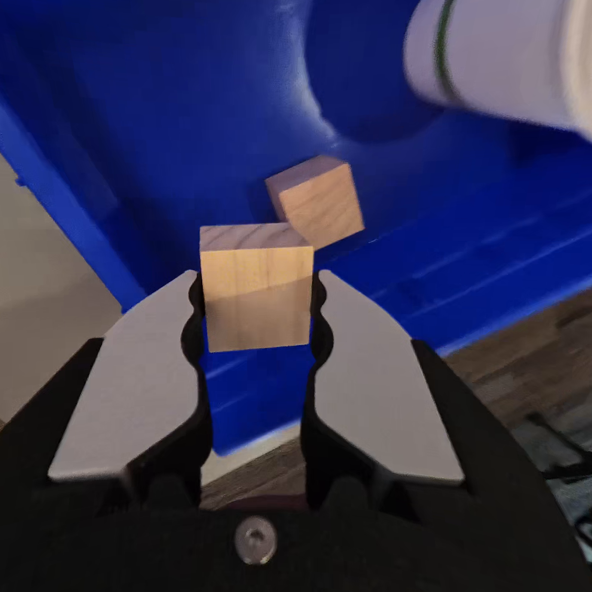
<question>Would you say the spot at <202, 147> lies more than 38 centimetres from where the camera is? Return a boolean.</question>
<answer>false</answer>
<question>What's the depth of the spot at <547, 357> in this frame? Use cm.</question>
<answer>164.3 centimetres</answer>
<question>how far away is the spot at <310, 187> from the spot at <435, 235>
Use cm.</question>
<answer>10.2 centimetres</answer>
<question>Determine the additional camera distance of the spot at <588, 462> over the spot at <428, 330>. Use cm.</question>
<answer>167.9 centimetres</answer>
